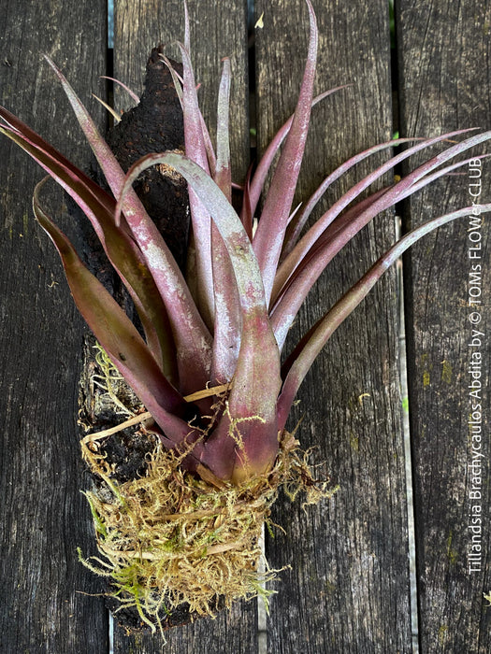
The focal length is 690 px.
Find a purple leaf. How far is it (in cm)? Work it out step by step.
Location: (153, 260)
Edges: (47, 58), (207, 380)
Span in pixels = √((207 − 47)² + (380 − 58)²) = 360 px
True span ≈ 12.5 cm
Depth = focal length × true span / span in pixels = 690 × 12.5 / 360 = 24.0 cm
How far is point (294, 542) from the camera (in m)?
0.299
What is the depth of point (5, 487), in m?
0.304
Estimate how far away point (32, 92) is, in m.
0.319
